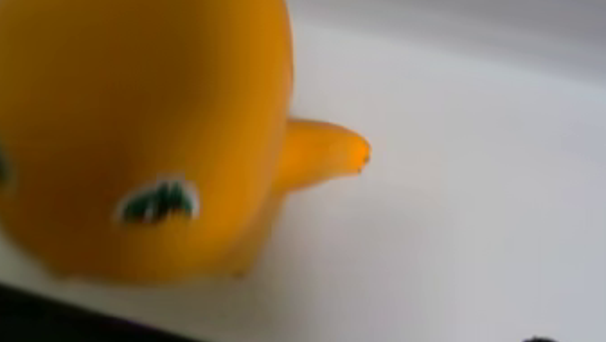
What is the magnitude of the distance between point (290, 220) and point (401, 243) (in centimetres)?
4.1

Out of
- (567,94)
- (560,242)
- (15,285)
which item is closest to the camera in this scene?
(15,285)

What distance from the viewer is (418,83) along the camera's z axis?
9.74 inches

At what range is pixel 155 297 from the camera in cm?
20.1

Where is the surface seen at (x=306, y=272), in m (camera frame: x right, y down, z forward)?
(0.001, 0.037, 0.211)

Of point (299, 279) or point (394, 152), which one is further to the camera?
point (394, 152)

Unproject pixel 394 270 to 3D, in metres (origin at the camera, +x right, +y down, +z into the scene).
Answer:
(0.032, 0.036, 0.216)

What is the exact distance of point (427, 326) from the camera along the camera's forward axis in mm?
209

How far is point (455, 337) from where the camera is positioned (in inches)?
8.24

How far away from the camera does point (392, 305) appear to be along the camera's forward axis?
8.29 inches

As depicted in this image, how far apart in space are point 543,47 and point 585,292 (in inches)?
3.98

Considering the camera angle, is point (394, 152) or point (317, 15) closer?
point (394, 152)

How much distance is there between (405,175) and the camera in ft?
0.758

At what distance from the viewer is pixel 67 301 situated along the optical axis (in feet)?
0.648

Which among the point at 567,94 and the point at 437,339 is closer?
the point at 437,339

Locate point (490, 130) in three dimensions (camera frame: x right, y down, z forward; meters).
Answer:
(0.071, -0.015, 0.243)

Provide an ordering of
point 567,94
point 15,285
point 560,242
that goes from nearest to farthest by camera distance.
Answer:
point 15,285
point 560,242
point 567,94

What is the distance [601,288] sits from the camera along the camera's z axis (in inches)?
8.78

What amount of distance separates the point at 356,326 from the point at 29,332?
11.6 cm

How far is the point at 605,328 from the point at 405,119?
0.327 ft

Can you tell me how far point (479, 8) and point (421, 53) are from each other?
35mm

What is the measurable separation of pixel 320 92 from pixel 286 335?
97 millimetres

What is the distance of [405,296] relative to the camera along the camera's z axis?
0.698 ft
